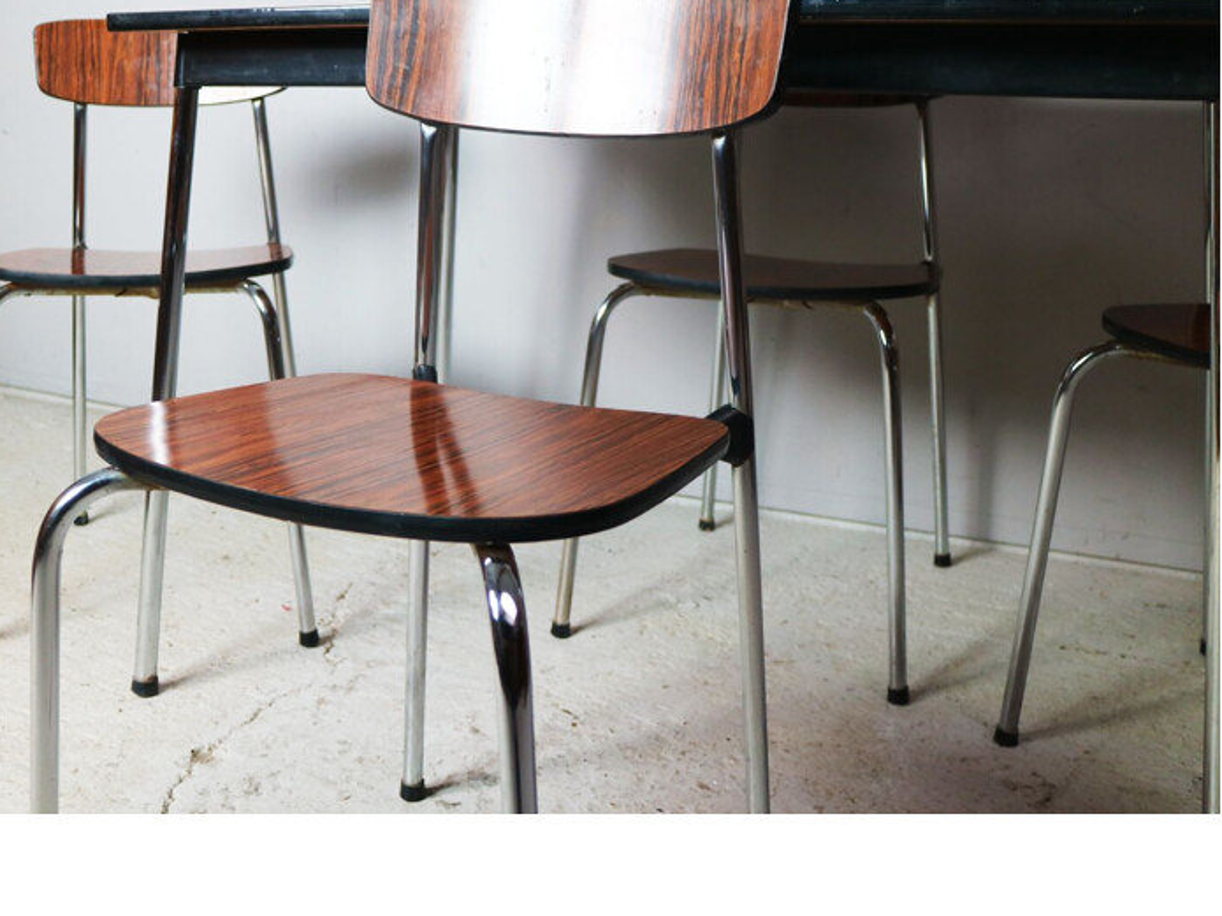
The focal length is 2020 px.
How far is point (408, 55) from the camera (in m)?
1.682
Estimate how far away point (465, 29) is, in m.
1.657
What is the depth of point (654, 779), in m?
1.892
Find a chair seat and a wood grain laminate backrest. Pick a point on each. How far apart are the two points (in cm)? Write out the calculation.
Chair seat: at (412, 459), depth ≈ 144.1 cm
Wood grain laminate backrest: at (582, 51), depth ≈ 161.2 cm
Gap in the image plane ≈ 34.0 cm
Depth gap = 161.2 - 144.1 = 17.1 cm
Straight-line distance = √(gap in the image plane² + depth gap²) = √(34.0² + 17.1²) = 38.1 cm
